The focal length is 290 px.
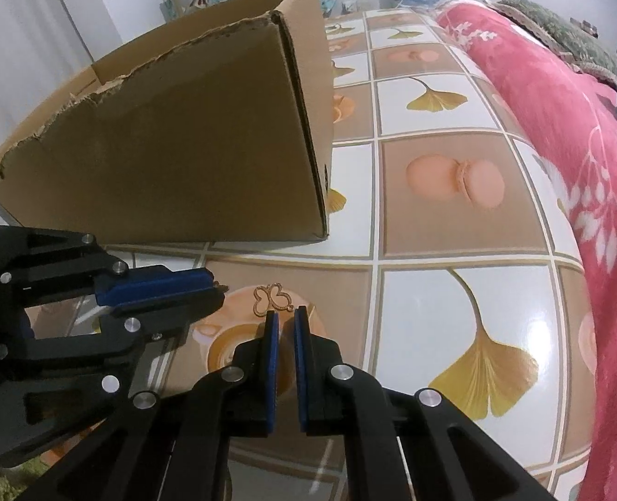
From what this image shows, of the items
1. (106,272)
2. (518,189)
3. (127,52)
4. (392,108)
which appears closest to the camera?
(106,272)

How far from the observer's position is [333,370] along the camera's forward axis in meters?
0.080

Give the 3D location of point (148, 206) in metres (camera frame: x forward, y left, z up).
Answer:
(0.138, 0.088, 0.024)

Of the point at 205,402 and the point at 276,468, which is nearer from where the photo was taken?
the point at 205,402

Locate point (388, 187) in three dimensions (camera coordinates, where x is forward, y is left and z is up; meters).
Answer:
(0.162, -0.048, 0.037)

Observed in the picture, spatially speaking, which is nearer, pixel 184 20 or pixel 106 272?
pixel 106 272

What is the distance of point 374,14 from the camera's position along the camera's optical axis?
15.23 inches

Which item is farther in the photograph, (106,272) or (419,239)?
(419,239)

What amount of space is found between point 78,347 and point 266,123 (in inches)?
4.31

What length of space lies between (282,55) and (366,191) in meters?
0.106

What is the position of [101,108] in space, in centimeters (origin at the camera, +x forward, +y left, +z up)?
(8.1, 8.1, 5.8)

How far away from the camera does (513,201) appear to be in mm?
128

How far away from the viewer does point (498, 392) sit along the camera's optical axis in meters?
0.088

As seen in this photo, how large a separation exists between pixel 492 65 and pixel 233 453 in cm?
45.1

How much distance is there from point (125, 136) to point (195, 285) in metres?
0.078

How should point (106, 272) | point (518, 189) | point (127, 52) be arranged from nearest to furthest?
point (106, 272), point (518, 189), point (127, 52)

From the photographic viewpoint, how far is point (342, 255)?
0.481 ft

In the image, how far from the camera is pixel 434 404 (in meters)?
0.064

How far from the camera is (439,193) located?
0.484 feet

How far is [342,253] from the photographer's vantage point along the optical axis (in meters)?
0.147

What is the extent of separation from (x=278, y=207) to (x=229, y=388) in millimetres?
86

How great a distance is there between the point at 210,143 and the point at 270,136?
24mm

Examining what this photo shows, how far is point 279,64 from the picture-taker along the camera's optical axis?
0.239ft
